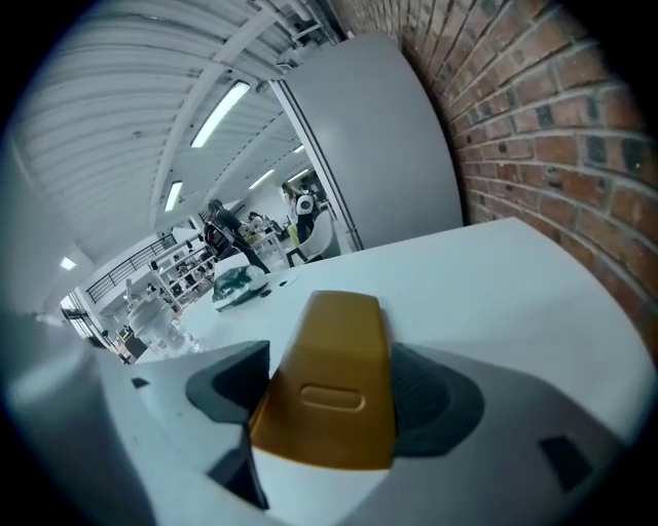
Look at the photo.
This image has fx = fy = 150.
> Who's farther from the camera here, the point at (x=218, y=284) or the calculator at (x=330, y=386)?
the point at (x=218, y=284)
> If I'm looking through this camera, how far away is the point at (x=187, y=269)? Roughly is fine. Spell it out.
three hundred forty-seven centimetres
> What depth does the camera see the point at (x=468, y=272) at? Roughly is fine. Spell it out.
fifteen centimetres
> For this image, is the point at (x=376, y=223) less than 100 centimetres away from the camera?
yes
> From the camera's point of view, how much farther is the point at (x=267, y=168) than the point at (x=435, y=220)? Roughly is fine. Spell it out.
three hundred seventy-two centimetres
